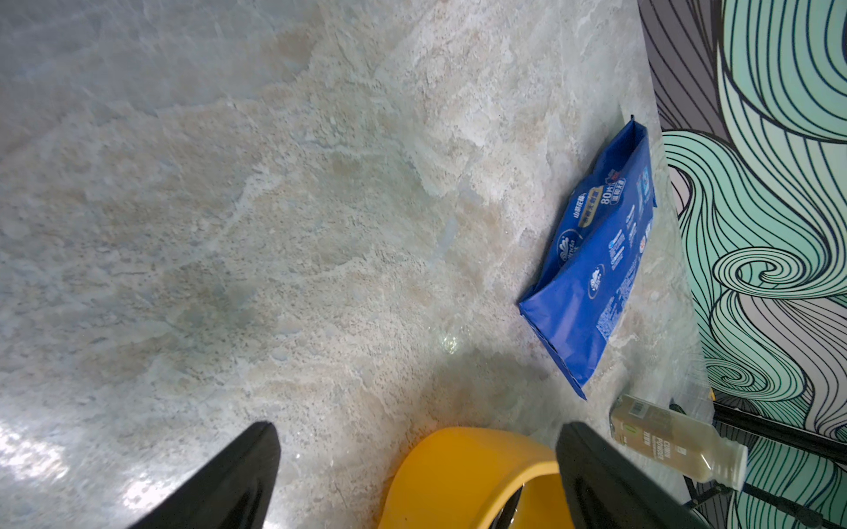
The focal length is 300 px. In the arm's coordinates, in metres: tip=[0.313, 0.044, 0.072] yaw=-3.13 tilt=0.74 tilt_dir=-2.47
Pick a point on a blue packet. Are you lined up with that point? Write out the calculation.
Blue packet: pixel (571, 307)
Spot straight below the gripper: (340, 372)
Offset right in the picture ≈ 0.177 m
Offset up in the picture ≈ 0.016 m
Picture right, in the arm's axes = (cos(yaw), sin(yaw)) = (cos(-3.13), sin(-3.13)) = (-1.000, -0.012)
Picture up, in the arm's axes = (-sin(yaw), cos(yaw)) = (0.012, -1.000)
Move = offset right * picture right + offset up * picture up = 0.177 * (-1.000, -0.012) + 0.016 * (0.012, -1.000) = (-0.177, -0.018) m
Goal = tip + move = (0.313, 0.044) + (-0.177, -0.018) = (0.136, 0.026) m
Length of the move = sqrt((-0.177)^2 + (-0.018)^2) = 0.178 m
Lined up (within 0.02 m)? 0.178 >= 0.02, so no
